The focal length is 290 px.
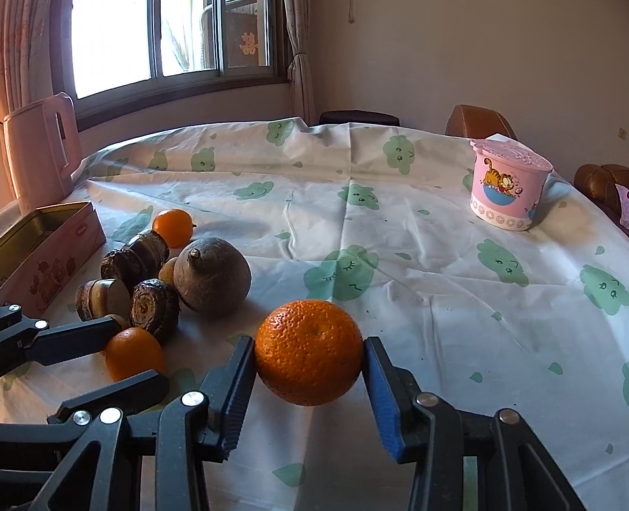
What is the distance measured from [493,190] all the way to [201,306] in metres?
0.297

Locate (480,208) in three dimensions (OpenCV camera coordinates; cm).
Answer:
(19.1, -5.6, 29.0)

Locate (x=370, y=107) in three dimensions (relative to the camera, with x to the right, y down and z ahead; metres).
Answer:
(0.482, -1.268, 2.190)

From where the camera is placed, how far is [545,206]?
0.266m

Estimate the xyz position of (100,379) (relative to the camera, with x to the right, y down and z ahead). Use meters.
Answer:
(-0.128, 0.073, 0.125)

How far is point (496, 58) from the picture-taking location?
1481 millimetres

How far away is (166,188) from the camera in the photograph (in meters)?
0.358

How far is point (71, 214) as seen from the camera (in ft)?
0.815

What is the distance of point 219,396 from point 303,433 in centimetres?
5.8

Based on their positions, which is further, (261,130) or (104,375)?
(261,130)

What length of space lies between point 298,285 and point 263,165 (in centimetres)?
24.5

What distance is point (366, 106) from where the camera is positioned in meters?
2.203

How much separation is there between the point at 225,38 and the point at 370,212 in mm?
1905

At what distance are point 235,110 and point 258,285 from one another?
185.6cm

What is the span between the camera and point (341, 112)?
6.671ft

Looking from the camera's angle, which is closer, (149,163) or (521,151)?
(521,151)

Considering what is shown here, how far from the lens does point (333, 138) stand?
1.247 ft

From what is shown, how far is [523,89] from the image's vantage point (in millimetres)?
1498

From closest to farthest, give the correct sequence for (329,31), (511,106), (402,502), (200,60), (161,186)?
(402,502), (161,186), (200,60), (511,106), (329,31)

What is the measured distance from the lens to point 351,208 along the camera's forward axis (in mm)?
288

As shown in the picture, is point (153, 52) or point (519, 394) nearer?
point (519, 394)

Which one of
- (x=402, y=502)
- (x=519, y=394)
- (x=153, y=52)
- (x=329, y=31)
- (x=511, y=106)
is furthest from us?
(x=329, y=31)

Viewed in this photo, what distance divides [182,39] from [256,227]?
5.731 ft
